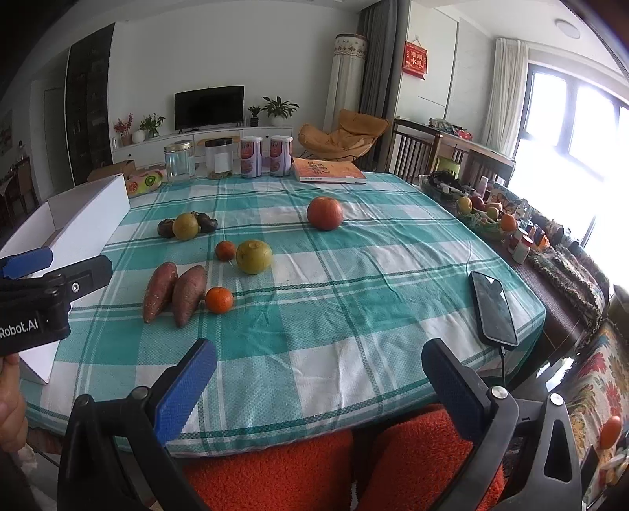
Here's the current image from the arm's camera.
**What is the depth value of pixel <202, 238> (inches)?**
~15.2 in

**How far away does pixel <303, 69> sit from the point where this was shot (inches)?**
~85.3 in

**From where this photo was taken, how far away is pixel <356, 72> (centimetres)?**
~205.1 cm

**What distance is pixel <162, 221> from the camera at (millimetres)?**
~376 mm

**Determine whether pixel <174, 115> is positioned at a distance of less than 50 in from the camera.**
no

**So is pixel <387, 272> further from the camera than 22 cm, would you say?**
yes

